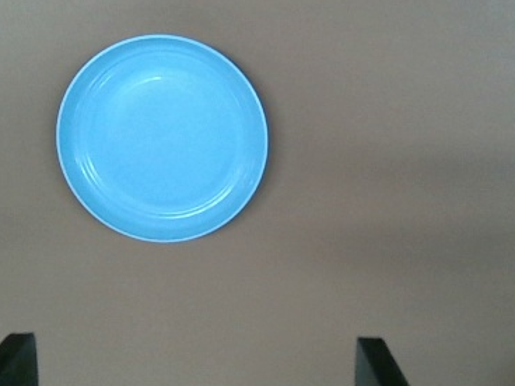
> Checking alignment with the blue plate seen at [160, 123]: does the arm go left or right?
left
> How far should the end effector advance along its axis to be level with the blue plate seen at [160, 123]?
36.8 centimeters
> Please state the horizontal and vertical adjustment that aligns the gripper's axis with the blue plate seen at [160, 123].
left 6.0 centimeters, up 4.6 centimeters
